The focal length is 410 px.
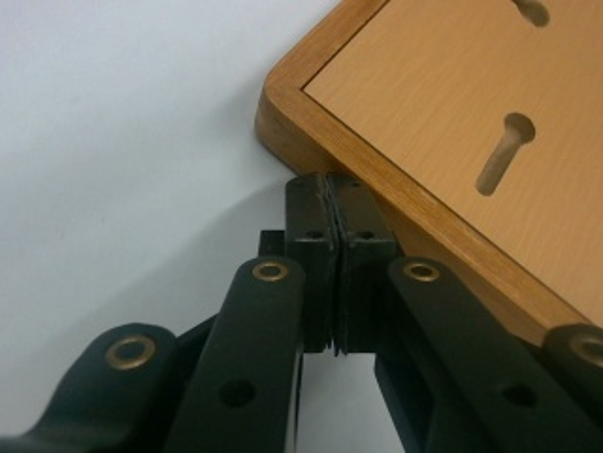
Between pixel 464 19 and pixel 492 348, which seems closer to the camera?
pixel 492 348

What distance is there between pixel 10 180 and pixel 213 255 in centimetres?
5.2

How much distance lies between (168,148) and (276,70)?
0.119 feet

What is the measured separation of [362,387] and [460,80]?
0.086m

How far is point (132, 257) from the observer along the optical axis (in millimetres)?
99

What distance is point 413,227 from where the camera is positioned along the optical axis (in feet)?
0.321

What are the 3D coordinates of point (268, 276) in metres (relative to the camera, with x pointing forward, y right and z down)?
(0.074, -0.006, 0.009)

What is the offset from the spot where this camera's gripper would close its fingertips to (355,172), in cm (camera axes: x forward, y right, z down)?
(-1.2, 0.9, -0.8)

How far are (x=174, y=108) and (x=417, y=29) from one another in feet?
0.234

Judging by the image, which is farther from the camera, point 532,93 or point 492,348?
point 532,93

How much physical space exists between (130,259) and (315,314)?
0.159 ft

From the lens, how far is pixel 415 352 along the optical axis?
0.063 metres

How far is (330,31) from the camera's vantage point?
0.105 meters

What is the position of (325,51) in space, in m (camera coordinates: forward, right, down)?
(0.103, 0.006, -0.044)

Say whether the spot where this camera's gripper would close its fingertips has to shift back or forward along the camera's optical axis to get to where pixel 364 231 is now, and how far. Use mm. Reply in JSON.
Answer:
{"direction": "back", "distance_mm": 26}

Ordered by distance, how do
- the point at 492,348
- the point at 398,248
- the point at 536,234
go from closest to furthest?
the point at 492,348
the point at 398,248
the point at 536,234

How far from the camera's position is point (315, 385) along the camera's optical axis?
3.96 inches

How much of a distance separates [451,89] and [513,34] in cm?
3.6

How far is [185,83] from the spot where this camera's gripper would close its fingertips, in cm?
5.3

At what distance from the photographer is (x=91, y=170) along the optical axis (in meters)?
0.103

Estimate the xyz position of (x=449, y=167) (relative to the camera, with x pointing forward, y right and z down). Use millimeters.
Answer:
(103, 37, -15)

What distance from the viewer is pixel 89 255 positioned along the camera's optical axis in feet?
0.317

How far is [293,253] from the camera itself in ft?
0.260

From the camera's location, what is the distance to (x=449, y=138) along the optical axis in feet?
0.345

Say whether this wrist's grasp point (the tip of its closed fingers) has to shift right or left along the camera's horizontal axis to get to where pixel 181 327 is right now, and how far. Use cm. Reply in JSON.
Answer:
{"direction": "left", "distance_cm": 3.2}

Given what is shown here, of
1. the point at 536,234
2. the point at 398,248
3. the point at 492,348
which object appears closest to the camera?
the point at 492,348

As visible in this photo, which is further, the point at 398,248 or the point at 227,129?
the point at 227,129
